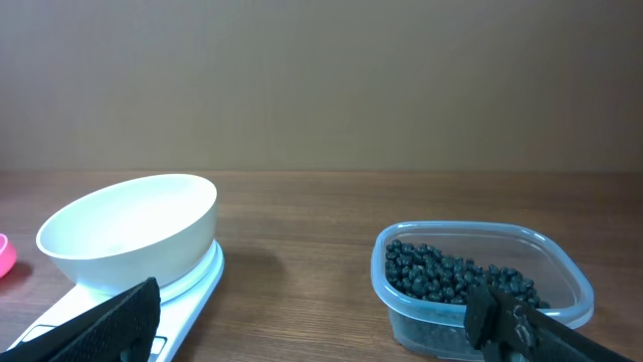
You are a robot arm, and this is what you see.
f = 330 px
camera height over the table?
25.9 centimeters
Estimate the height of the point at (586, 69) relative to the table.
16.9 centimeters
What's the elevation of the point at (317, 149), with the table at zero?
4.1 centimeters
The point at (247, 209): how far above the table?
0.0 centimeters
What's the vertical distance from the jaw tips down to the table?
18.7 centimeters
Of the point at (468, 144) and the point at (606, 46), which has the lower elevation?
the point at (468, 144)
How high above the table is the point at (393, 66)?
18.7 centimeters
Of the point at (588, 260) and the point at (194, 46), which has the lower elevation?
the point at (588, 260)
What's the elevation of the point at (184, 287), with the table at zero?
3.6 centimeters
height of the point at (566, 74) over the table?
16.3 centimeters
